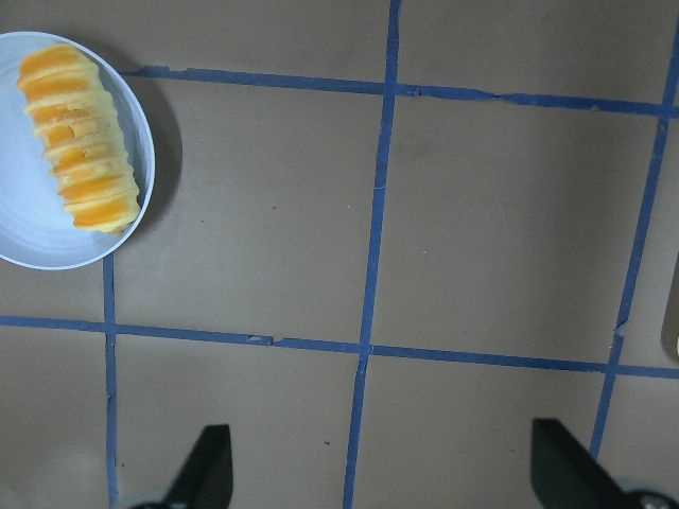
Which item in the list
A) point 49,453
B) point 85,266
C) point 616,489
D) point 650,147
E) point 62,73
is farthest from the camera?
point 49,453

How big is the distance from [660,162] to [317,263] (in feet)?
1.032

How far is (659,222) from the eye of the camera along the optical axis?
0.440 m

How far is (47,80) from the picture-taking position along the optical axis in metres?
0.384

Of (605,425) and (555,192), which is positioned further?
(605,425)

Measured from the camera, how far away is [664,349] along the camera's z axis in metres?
0.465

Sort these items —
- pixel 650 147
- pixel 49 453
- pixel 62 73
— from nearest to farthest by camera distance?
pixel 62 73
pixel 650 147
pixel 49 453

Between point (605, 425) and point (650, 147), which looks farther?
point (605, 425)

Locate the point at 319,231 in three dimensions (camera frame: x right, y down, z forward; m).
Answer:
(-0.020, -0.021, 0.450)

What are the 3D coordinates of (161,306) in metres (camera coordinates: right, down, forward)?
(-0.171, 0.050, 0.469)

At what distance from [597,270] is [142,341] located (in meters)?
0.433

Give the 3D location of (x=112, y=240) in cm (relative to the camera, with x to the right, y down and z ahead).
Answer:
(-20.2, -1.3, 43.6)

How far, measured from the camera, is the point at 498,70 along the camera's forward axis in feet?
1.368

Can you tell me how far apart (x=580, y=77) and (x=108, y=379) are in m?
0.516

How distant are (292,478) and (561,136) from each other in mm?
418

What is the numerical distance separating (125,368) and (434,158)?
0.356 metres

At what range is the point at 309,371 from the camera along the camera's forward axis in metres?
0.479

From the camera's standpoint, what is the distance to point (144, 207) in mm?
421

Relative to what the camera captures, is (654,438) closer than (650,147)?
No

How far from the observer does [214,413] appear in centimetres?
49.1

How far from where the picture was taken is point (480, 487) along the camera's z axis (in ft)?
1.645

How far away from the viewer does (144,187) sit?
425mm

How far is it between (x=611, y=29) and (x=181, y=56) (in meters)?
0.361
